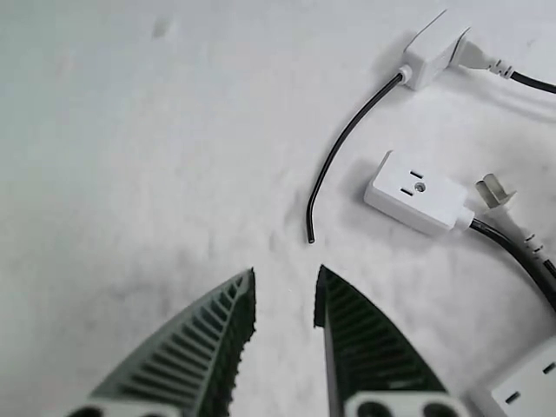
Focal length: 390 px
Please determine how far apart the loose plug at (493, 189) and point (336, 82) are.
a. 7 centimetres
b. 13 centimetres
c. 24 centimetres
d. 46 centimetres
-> b
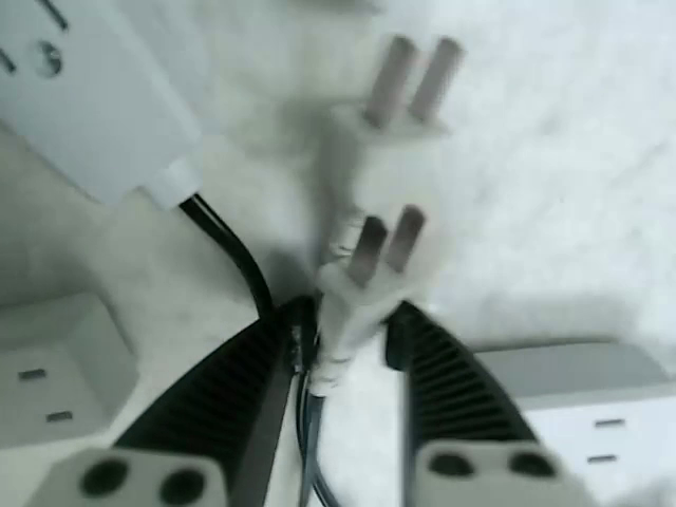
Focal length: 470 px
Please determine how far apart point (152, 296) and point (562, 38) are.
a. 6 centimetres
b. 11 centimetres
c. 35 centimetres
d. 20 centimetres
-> b
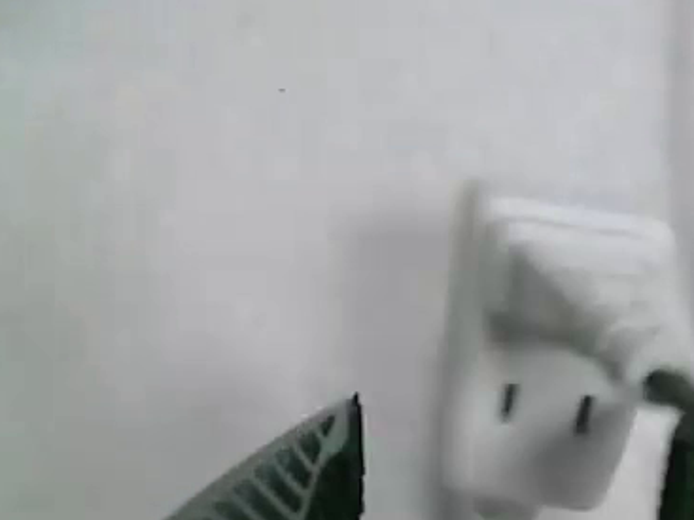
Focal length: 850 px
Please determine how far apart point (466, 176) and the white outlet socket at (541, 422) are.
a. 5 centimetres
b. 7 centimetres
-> b
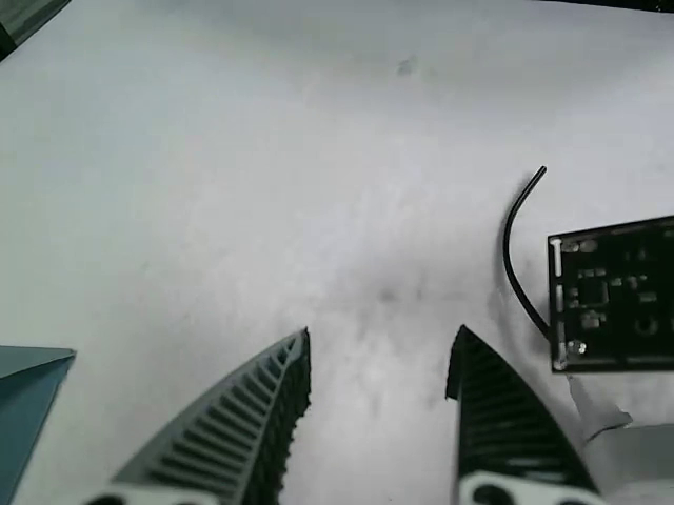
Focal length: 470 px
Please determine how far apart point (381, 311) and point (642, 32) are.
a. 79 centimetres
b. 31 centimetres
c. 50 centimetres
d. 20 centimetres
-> b
